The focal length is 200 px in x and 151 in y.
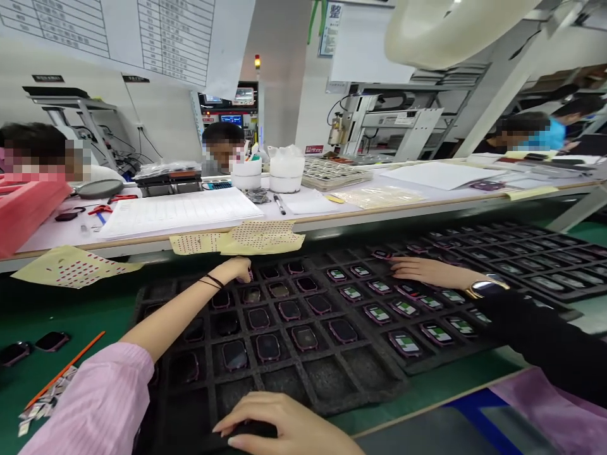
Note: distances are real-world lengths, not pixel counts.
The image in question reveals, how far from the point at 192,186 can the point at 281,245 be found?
38.8 centimetres

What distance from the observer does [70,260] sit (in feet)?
0.842

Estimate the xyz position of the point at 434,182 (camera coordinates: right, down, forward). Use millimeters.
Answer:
(373, -179, 720)

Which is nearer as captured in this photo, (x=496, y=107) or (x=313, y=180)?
(x=313, y=180)

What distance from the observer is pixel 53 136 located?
1.949 ft

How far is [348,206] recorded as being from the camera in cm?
49.2

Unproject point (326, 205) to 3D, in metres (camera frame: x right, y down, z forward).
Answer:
(0.046, -0.065, 0.483)

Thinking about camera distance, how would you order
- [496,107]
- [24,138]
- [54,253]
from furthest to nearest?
[496,107]
[24,138]
[54,253]

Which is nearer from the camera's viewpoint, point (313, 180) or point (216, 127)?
point (313, 180)

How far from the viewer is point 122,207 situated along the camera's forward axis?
0.375 meters

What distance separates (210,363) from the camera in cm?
29.6

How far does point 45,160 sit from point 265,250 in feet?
3.631

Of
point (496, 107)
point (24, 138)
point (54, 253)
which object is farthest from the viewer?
point (496, 107)

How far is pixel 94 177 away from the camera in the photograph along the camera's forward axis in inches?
33.47

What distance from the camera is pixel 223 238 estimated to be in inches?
14.40

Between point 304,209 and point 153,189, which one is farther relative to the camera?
point 153,189

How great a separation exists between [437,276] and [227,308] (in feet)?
1.423

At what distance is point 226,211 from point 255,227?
81 millimetres

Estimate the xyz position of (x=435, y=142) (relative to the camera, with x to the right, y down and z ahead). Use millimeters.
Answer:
(2298, -2057, 4413)

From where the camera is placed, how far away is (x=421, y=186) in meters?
0.677

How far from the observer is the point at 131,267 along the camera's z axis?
0.339 metres

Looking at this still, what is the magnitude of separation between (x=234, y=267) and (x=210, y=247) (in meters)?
0.073

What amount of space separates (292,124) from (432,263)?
132.10 inches
